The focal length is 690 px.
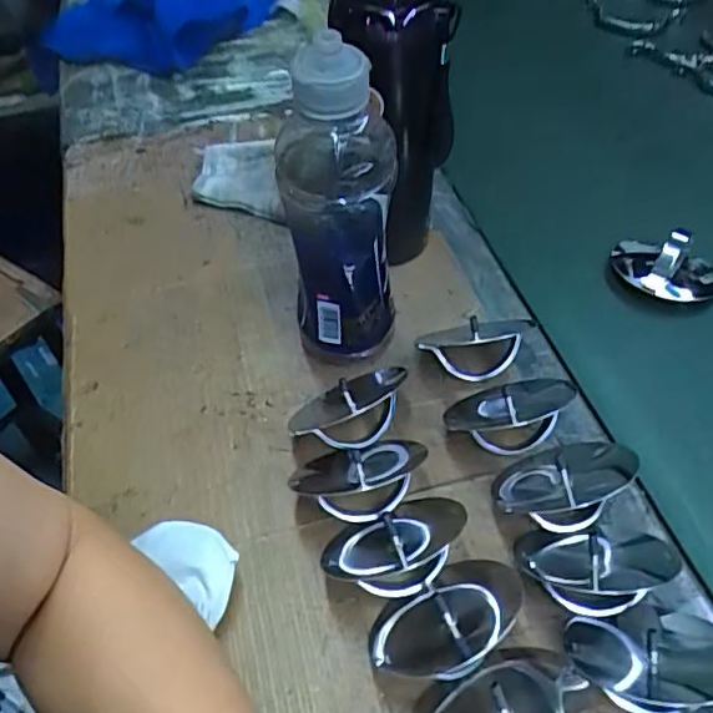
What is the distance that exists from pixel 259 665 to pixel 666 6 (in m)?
0.91

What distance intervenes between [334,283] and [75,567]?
0.722 ft

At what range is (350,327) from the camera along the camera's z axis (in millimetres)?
469

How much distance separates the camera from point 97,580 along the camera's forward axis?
325 millimetres

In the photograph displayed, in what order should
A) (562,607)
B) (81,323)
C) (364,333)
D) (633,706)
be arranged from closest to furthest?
(633,706), (562,607), (364,333), (81,323)

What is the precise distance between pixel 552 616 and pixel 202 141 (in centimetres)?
54.6

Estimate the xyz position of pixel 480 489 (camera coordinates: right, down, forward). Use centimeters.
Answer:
(7.8, 8.3, 43.4)

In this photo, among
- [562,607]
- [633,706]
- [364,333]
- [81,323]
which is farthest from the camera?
[81,323]

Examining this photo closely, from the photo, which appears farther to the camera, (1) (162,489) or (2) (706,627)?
(1) (162,489)

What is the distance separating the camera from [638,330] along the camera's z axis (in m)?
0.54

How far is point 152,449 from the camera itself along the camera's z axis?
464mm

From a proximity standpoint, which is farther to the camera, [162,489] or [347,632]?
[162,489]

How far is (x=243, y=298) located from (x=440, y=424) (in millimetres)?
195

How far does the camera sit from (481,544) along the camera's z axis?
0.41 metres

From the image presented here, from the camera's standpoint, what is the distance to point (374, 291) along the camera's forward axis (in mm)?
454

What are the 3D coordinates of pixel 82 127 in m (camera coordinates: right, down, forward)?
(-0.293, -0.245, 0.742)

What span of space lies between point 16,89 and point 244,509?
3.294 ft

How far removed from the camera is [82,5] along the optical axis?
96.7 centimetres

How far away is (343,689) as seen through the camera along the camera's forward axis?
1.187 ft

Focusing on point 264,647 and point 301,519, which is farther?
point 301,519

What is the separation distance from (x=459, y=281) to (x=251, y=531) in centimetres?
26.1

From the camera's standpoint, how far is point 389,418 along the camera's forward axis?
0.44m

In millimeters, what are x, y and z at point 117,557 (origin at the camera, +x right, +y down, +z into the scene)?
(-117, 99, 341)
